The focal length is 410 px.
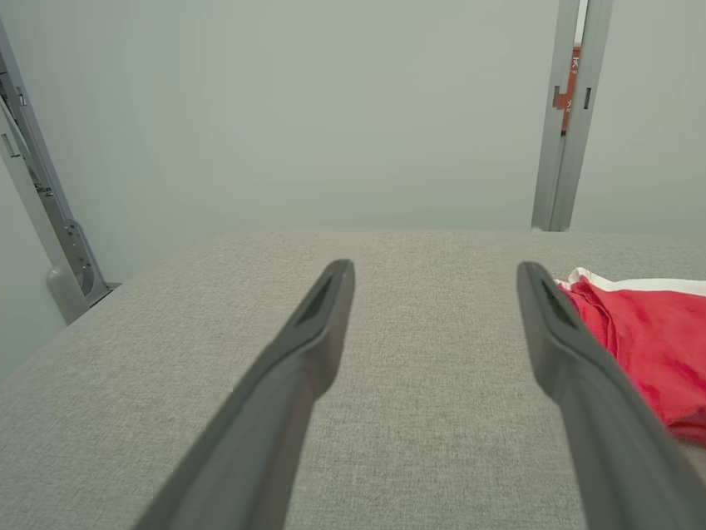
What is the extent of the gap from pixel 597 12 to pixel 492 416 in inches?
25.66

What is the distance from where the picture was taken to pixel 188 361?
0.322m

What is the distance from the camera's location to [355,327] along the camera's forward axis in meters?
0.325

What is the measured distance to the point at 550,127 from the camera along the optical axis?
0.661m

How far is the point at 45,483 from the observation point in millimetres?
248

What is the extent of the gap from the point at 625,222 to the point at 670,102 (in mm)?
226

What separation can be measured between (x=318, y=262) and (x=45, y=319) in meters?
0.571

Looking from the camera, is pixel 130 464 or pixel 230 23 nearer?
pixel 130 464

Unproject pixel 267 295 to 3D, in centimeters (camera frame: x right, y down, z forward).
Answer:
(-7.6, 2.8, 38.5)

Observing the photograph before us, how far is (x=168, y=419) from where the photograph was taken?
27.6cm

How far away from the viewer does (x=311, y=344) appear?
82 mm

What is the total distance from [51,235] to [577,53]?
3.041ft

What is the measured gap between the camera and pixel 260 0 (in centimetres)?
66.4

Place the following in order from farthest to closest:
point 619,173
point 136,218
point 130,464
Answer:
point 136,218, point 619,173, point 130,464

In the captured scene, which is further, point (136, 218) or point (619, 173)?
point (136, 218)

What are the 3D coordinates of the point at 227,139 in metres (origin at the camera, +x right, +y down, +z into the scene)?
(-0.233, -0.237, 0.799)

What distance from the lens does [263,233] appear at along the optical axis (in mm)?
525

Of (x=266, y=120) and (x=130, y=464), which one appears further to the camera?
(x=266, y=120)

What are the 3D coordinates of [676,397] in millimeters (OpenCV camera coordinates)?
(177, 74, 198)

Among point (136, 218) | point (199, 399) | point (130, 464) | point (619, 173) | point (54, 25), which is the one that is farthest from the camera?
point (136, 218)

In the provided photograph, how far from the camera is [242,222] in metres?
0.884

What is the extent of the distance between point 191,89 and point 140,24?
124mm

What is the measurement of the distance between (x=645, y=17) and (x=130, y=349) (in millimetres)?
794
